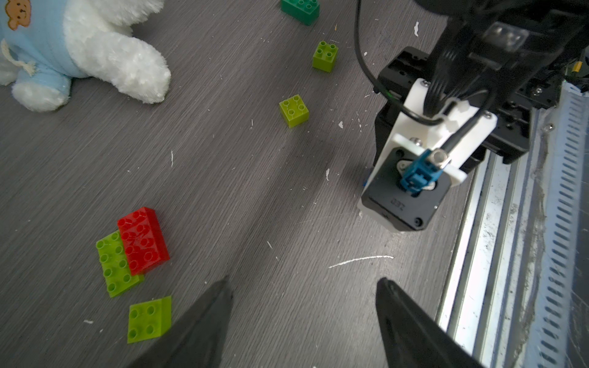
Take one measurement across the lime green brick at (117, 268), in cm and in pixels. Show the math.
True span ≈ 6.5 cm
Edges: (100, 239), (129, 289)
Apparent span = √((129 - 100)² + (289 - 239)²) = 58 px
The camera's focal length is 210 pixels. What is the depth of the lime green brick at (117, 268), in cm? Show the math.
Depth = focal length × true span / apparent span = 210 × 6.5 / 58 = 23.5 cm
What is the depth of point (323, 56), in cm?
31.7
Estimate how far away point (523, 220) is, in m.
0.261
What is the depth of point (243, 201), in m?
0.264
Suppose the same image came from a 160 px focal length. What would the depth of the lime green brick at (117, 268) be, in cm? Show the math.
Depth = focal length × true span / apparent span = 160 × 6.5 / 58 = 17.9 cm
